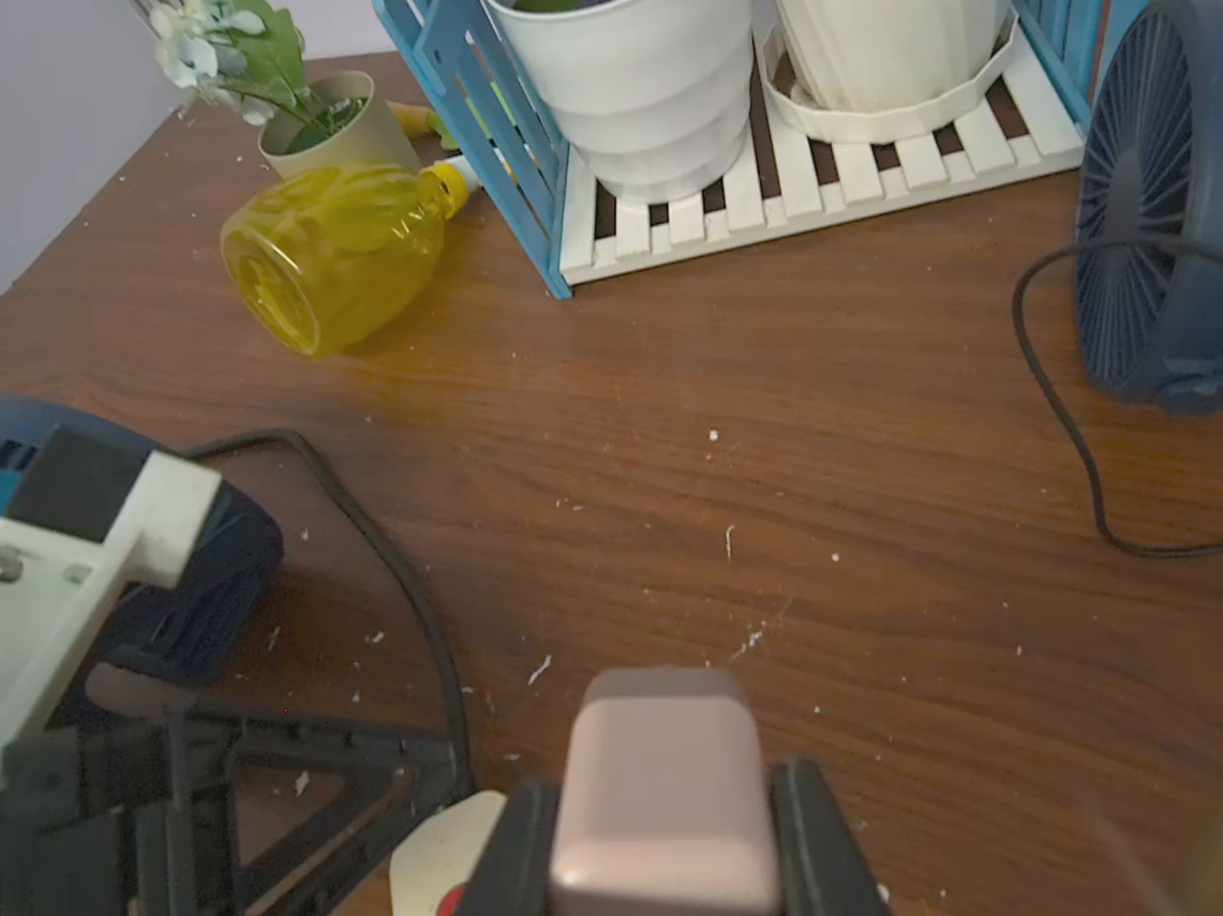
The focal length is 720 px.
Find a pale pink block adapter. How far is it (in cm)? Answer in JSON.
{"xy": [654, 756], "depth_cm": 8.5}
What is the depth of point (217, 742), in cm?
17.9
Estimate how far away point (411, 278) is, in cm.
43.2
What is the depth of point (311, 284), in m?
0.387
